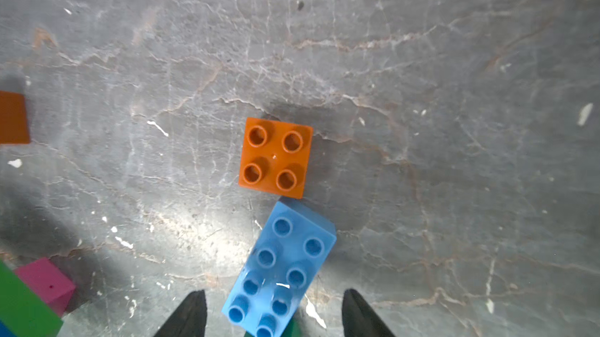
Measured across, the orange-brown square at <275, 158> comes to 3.1 cm.
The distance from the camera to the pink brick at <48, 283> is 15.8 cm.
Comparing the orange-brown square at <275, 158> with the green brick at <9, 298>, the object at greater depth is the green brick.
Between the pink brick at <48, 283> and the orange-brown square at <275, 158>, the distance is 17.4 cm.
